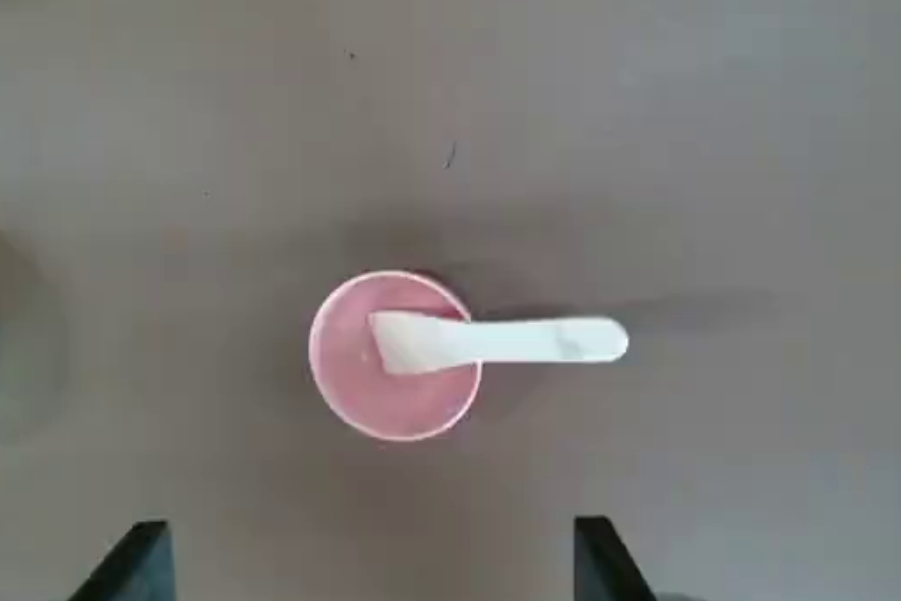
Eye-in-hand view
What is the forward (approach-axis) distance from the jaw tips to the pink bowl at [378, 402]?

32.8 centimeters

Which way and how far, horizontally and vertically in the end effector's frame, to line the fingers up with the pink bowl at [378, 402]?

Left: 2.0 centimeters, down: 6.8 centimeters

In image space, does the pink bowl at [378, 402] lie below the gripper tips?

No

